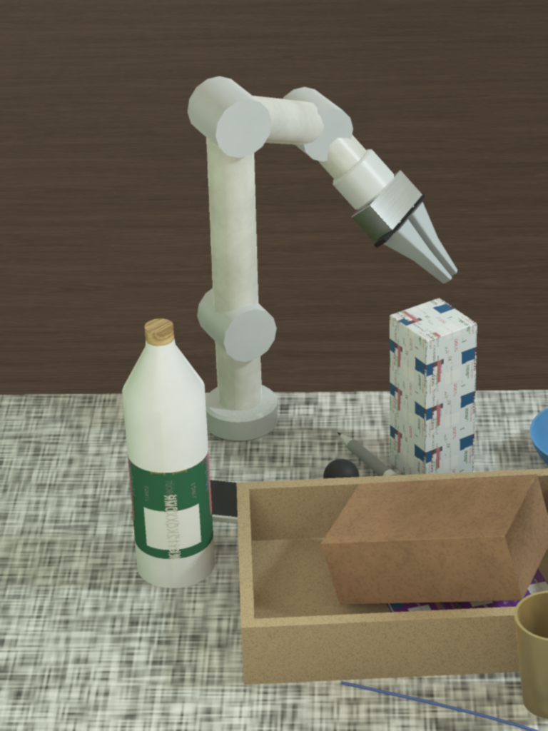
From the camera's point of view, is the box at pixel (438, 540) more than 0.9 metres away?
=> Yes.
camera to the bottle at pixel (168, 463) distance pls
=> That's 2.1 metres.
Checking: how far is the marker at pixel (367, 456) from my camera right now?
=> Roughly 2.4 metres from the viewpoint.
